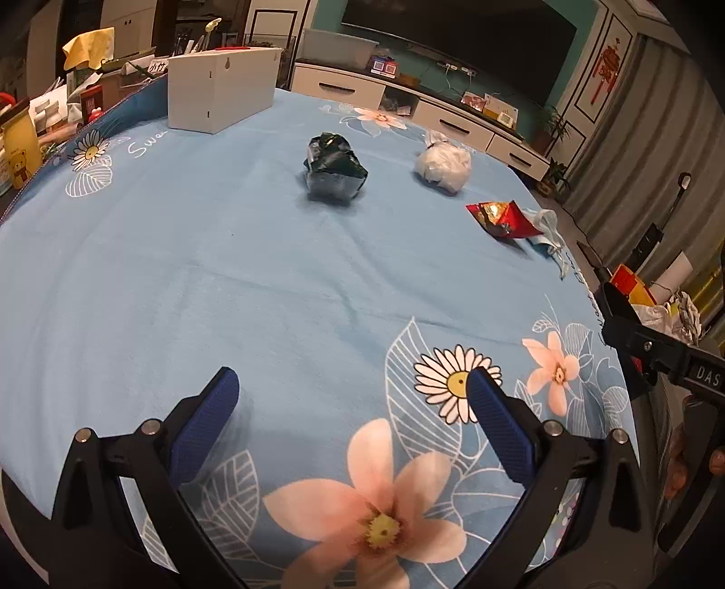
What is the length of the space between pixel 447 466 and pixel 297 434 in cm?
8.8

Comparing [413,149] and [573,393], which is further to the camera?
[413,149]

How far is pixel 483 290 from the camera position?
236 millimetres

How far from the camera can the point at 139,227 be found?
180 millimetres

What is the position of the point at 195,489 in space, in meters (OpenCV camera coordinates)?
(-0.075, 0.096, 0.093)

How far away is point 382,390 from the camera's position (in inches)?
6.09

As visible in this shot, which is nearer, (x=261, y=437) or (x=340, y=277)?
(x=261, y=437)

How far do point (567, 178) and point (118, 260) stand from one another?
3101mm

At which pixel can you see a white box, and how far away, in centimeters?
(222, 88), 26.7 centimeters

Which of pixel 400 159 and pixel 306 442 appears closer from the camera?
pixel 306 442

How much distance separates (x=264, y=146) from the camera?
0.999 ft

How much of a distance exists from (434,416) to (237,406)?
11.3 centimetres

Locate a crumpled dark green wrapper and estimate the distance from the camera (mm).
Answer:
(335, 166), 216 mm

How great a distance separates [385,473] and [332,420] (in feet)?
0.136

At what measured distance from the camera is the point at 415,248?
0.803ft

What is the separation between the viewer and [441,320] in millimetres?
200

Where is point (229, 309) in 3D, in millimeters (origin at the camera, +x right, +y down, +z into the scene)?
(-75, 11, 161)

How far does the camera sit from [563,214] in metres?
1.961

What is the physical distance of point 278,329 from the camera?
0.533 feet
